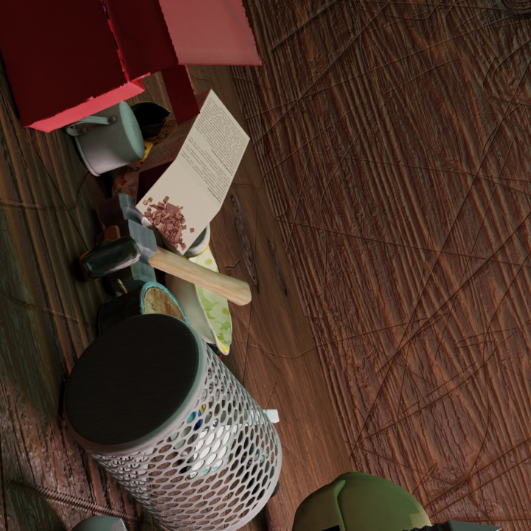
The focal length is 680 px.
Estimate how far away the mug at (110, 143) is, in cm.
86.7
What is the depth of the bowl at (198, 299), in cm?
107.6
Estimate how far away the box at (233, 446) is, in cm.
93.8
